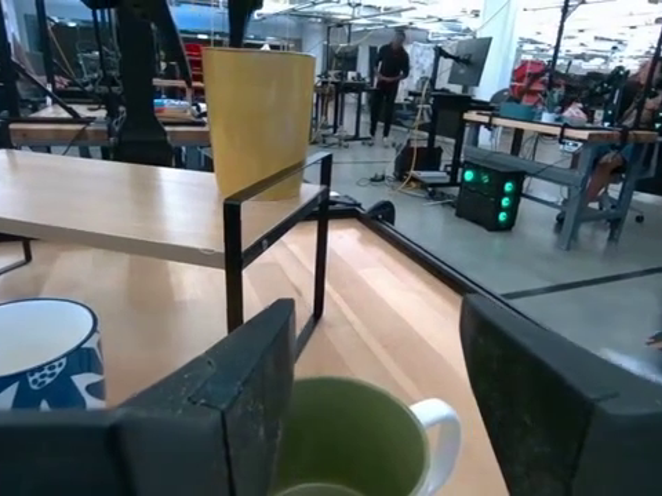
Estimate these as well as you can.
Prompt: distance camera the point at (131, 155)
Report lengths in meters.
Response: Approximately 0.663 m.

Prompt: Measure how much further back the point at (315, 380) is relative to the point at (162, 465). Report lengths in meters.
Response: Approximately 0.201 m.

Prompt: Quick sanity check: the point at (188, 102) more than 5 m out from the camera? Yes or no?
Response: No.

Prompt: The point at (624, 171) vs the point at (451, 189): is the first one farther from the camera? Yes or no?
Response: No.

